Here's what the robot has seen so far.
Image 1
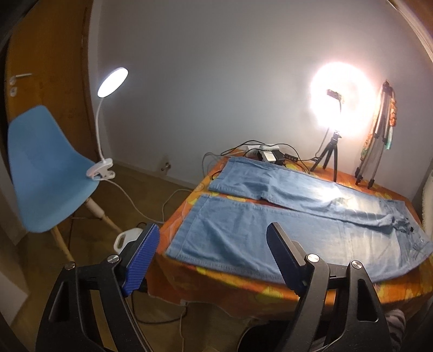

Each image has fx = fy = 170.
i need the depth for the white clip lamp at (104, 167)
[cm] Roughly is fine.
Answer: 51
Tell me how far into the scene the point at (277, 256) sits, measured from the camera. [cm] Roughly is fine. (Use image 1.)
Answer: 9
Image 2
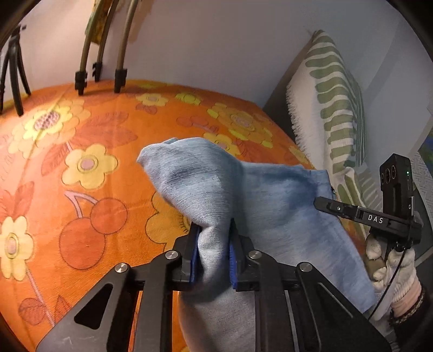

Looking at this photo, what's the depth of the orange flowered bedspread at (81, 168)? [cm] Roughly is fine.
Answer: 14
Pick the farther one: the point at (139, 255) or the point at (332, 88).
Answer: point at (332, 88)
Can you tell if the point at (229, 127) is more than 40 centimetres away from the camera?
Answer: no
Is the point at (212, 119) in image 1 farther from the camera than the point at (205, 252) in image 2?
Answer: yes
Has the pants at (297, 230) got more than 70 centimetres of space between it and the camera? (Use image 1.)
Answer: no
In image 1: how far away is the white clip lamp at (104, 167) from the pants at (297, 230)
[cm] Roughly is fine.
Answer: 65
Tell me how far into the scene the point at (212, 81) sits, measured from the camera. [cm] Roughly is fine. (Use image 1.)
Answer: 68
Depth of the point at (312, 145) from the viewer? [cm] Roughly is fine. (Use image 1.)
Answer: 64
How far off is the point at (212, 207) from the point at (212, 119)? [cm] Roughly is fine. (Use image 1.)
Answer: 50
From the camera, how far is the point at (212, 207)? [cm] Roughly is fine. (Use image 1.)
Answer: 46
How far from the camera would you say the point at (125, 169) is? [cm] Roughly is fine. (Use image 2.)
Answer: 17
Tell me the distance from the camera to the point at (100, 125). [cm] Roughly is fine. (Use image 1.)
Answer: 116
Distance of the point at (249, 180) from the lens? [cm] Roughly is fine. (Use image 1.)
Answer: 56
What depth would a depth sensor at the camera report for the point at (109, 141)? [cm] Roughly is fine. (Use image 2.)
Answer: 18
